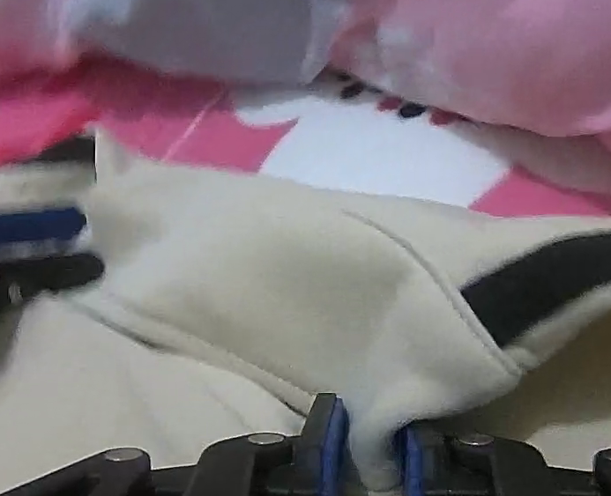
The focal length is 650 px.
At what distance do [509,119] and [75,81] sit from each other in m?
0.314

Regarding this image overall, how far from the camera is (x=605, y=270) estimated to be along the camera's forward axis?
10.7cm

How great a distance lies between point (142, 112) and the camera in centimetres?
34.5

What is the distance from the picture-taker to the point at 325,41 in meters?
0.257

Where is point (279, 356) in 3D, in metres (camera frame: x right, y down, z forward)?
(-0.006, 0.025, 0.152)

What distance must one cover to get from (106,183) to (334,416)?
7.04 inches

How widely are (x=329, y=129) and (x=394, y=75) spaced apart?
39mm

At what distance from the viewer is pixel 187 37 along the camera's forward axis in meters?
0.286

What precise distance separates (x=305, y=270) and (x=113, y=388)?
7.1 cm

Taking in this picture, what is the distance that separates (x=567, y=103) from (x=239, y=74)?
16.7cm

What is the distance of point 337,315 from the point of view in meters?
0.142

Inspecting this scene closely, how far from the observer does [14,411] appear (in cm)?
19.8

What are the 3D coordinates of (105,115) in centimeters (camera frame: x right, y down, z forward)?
(-11.6, -7.6, 36.5)

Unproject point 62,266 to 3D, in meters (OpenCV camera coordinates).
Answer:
(-0.095, 0.007, 0.245)

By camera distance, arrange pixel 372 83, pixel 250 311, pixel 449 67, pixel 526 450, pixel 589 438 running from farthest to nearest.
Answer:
pixel 372 83
pixel 449 67
pixel 250 311
pixel 589 438
pixel 526 450

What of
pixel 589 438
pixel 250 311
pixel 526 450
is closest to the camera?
pixel 526 450

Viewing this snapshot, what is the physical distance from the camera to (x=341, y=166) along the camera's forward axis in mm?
246

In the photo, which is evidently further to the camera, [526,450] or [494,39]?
[494,39]

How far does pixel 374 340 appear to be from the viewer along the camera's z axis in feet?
0.437

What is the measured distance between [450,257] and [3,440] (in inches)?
5.82

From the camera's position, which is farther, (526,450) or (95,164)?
(95,164)

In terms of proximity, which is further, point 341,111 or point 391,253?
point 341,111

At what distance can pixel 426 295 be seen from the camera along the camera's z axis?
0.122m
